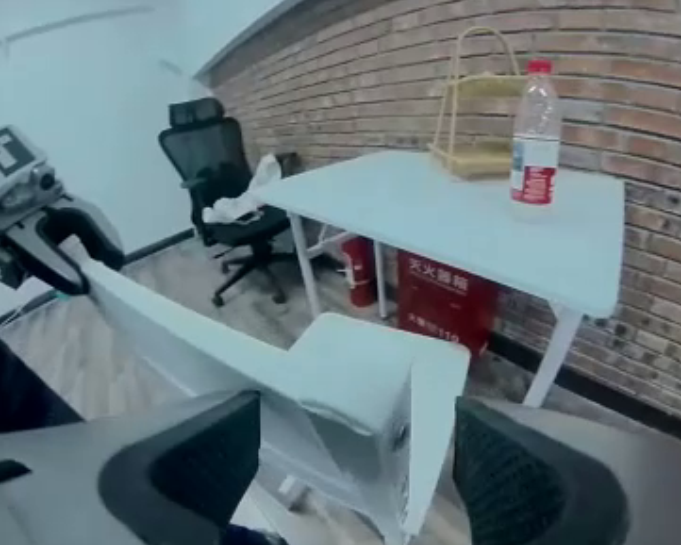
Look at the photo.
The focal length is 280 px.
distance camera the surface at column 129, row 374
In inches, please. 47.3 in
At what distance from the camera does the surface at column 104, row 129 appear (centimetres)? 180.2 cm
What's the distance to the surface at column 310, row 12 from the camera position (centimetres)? 99.8 cm
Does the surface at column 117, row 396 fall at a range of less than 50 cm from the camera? No
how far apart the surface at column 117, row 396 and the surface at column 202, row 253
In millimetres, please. 1399 mm
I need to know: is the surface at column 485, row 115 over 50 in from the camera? No
